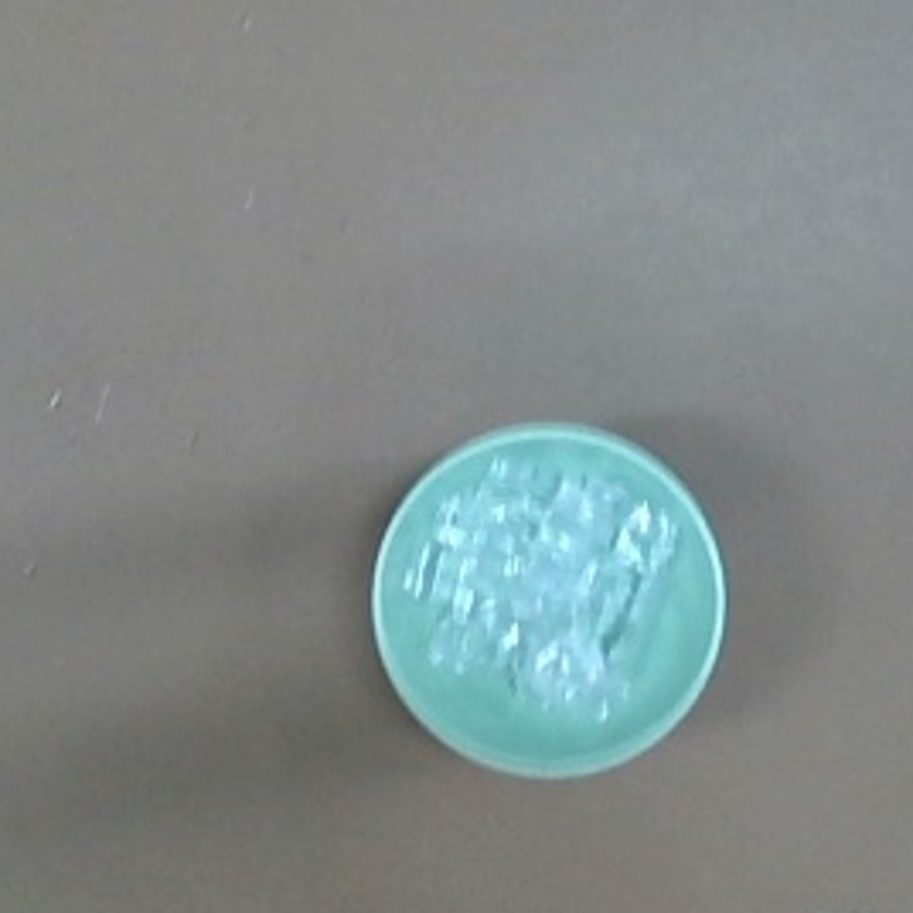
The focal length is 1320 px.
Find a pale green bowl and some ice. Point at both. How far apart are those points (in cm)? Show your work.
Pale green bowl: pixel (526, 740), depth ≈ 53.1 cm
Ice: pixel (543, 563), depth ≈ 53.1 cm
Difference in the image plane ≈ 7.2 cm
Depth difference = 53.1 - 53.1 = 0.0 cm
Total distance = √(difference in the image plane² + depth difference²) = √(7.2² + 0.0²) = 7.2 cm
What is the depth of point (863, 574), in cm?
54.8
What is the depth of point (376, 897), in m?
0.576
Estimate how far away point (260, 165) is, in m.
0.547
